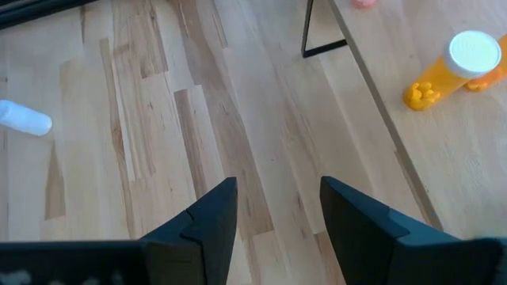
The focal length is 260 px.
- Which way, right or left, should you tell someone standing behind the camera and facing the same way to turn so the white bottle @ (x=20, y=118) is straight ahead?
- left
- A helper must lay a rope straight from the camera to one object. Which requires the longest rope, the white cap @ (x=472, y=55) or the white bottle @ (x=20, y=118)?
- the white bottle
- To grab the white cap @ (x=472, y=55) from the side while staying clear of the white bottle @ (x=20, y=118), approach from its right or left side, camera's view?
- right
